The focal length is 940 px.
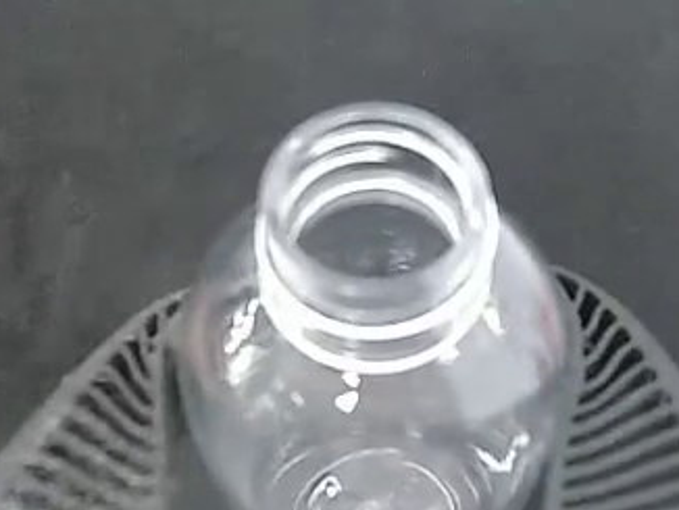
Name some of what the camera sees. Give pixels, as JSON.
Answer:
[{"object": "clear open-necked bottle", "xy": [375, 386]}]

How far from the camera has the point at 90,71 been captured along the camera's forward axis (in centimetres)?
22.3

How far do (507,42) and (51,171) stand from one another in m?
0.115

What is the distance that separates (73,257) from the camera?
0.202 metres

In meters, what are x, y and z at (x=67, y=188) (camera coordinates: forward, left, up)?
(0.209, 0.059, 0.015)

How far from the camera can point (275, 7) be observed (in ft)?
0.778

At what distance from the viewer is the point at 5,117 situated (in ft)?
0.709

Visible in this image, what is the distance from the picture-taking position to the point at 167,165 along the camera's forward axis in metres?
0.213

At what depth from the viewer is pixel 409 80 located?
0.229m

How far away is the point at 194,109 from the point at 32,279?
0.053 metres

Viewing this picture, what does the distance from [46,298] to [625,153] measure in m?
0.135

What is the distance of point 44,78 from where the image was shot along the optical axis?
0.728 ft

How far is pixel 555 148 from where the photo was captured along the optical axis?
8.79 inches

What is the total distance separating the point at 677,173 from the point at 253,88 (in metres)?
0.104

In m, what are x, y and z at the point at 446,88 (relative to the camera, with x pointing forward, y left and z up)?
(0.229, -0.026, 0.041)
